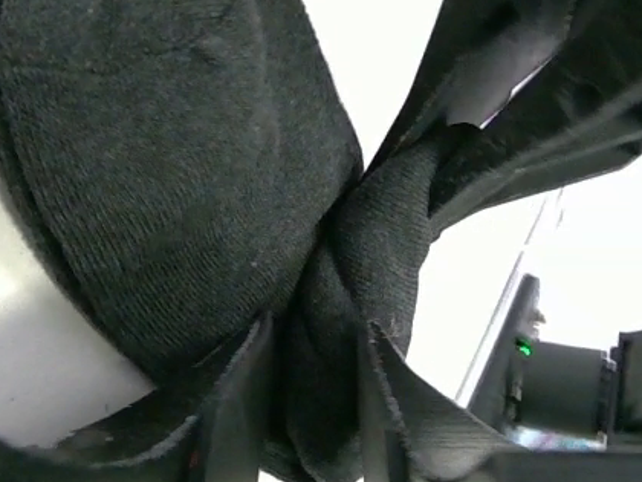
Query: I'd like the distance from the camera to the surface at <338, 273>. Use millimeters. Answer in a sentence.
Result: The surface at <338, 273> has a depth from the camera of 153 mm.
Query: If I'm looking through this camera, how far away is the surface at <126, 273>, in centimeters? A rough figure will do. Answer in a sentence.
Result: The surface at <126, 273> appears at a camera distance of 11 cm.
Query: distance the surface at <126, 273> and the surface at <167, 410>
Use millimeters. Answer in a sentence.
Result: The segment joining the surface at <126, 273> and the surface at <167, 410> has a length of 32 mm.
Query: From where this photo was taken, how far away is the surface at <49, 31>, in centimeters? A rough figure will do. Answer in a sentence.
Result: In this image, the depth of the surface at <49, 31> is roughly 9 cm.
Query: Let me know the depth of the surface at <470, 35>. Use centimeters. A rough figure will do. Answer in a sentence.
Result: The estimated depth of the surface at <470, 35> from the camera is 14 cm.
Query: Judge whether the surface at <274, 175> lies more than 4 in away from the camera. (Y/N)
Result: Y
